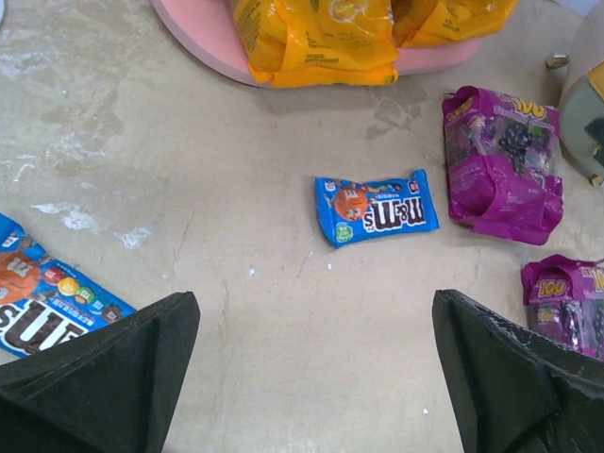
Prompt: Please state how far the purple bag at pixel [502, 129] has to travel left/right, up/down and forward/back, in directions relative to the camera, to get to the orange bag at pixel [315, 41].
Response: 193 millimetres to the left, 26 millimetres up and 146 millimetres back

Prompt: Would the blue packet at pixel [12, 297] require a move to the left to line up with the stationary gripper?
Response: No

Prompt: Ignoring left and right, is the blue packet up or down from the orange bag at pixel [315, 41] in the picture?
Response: Down

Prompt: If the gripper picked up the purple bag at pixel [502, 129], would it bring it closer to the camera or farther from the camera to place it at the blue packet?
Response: Closer

